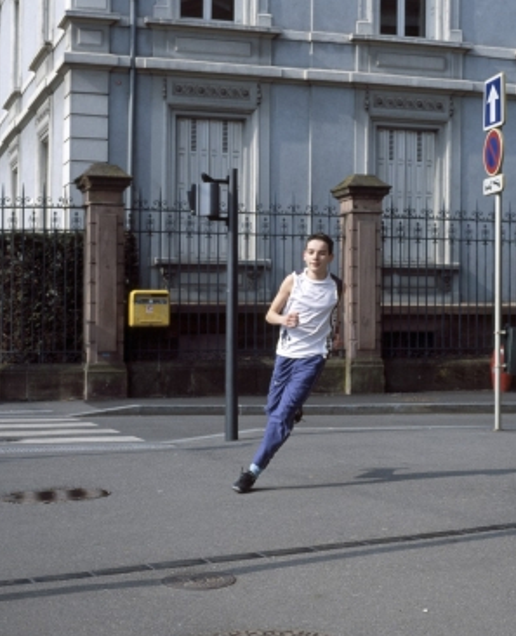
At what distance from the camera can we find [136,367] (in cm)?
1677

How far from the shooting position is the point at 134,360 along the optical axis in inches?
671

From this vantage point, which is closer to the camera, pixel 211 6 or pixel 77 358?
pixel 77 358

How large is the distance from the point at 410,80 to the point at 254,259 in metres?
4.73

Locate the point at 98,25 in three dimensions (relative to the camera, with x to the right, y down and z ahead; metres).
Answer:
(-2.65, -4.86, 20.92)

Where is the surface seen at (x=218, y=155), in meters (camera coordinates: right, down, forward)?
(-0.69, -2.80, 21.66)

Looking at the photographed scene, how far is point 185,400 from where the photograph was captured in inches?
650

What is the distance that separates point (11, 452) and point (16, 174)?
58.6ft

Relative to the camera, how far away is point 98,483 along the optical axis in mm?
9100

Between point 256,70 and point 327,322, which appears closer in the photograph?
point 327,322

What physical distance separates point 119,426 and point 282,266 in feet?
25.2

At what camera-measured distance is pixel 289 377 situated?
8543 mm

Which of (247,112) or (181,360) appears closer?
(181,360)

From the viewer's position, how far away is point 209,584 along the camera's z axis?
5877mm

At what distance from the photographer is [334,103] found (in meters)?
22.0

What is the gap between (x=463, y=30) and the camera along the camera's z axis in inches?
896

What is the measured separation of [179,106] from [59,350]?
611cm

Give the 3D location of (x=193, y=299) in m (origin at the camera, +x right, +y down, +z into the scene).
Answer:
(-1.03, -0.30, 20.36)

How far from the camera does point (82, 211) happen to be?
57.5 feet

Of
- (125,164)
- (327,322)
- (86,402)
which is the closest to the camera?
(327,322)

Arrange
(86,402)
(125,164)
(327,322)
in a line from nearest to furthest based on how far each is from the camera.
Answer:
(327,322) < (86,402) < (125,164)

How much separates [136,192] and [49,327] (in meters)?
4.69

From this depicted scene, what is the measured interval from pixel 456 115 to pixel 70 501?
15827 millimetres
